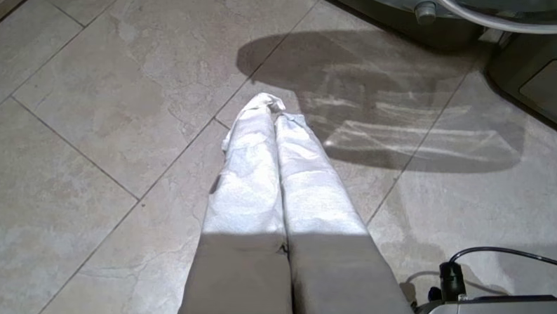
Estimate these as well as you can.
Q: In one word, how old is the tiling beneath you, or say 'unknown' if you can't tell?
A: Unknown
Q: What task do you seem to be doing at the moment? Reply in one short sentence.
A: No clear task is visible, as my covered fingers are just pointing down over the floor.
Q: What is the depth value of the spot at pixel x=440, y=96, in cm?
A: 93.6cm
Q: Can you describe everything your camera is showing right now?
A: I'm looking down at a beige tiled floor, with two long, pale, cloth-like covered fingers reaching into the middle of the view. Dark rounded equipment with a light-coloured tube or rim is partly visible at the upper right, and a large shadow with pale streaks of light falls on the tiles. A black cable and part of a device show at the lower right.
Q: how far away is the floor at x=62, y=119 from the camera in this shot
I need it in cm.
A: 82.4cm
